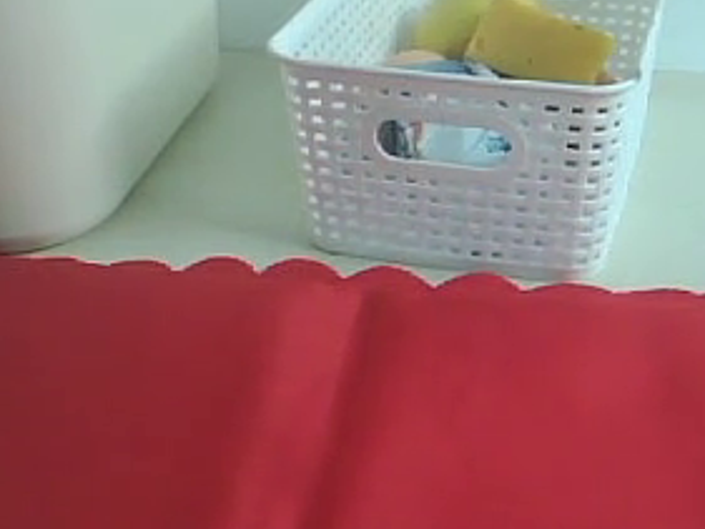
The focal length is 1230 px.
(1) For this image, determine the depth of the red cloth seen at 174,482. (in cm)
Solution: About 40.0 centimeters.
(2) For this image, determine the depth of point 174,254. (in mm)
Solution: Somewhere near 536 millimeters.
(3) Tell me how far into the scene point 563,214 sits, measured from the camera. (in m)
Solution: Maybe 0.482 meters.
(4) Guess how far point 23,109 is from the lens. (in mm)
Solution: 502 millimeters.
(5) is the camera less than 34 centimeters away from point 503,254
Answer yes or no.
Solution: no
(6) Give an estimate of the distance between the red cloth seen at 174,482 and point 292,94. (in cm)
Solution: Approximately 16.6 centimeters.
